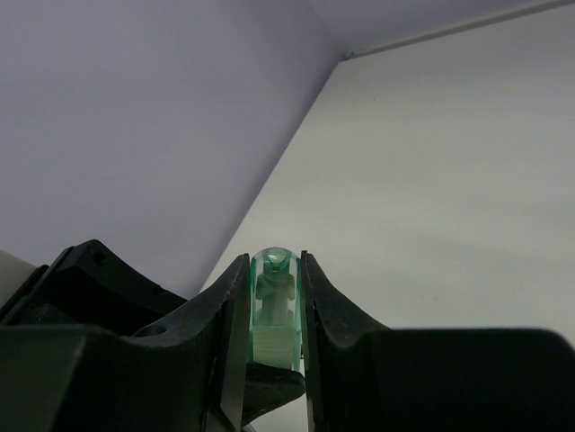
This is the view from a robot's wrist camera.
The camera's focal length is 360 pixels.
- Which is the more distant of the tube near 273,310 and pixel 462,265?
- pixel 462,265
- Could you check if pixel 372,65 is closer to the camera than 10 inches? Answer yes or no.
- no
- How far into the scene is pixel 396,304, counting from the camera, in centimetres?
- 40.1 centimetres
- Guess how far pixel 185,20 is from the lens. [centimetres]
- 61.5 centimetres
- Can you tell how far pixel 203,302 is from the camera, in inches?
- 3.8 inches
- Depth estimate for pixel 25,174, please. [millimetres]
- 525 millimetres
